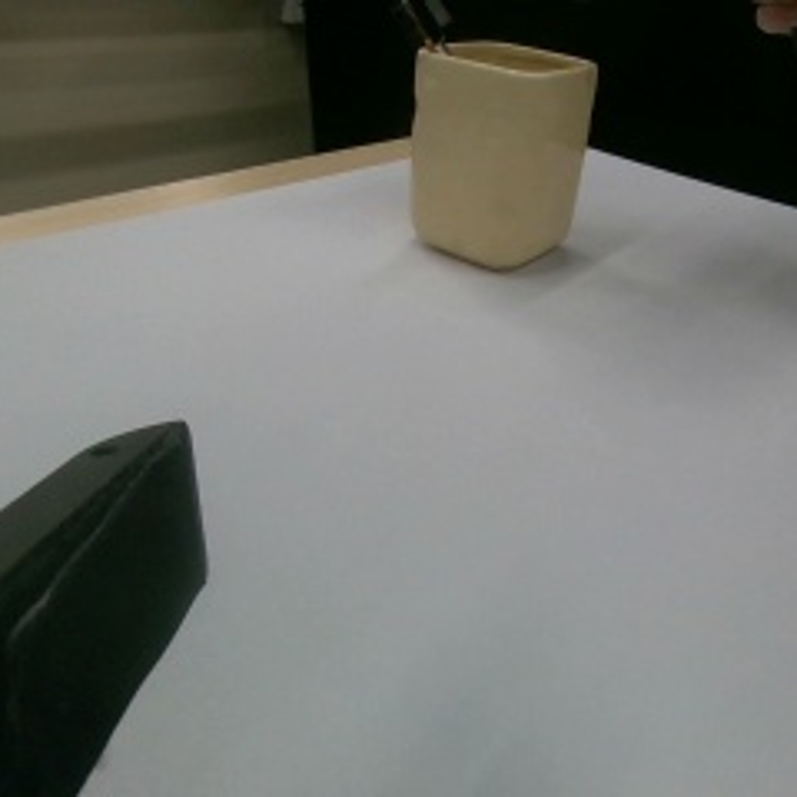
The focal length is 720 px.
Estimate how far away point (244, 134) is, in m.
1.668
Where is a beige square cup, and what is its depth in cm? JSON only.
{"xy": [503, 94], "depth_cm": 36.3}
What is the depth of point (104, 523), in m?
0.070
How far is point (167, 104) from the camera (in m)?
1.503
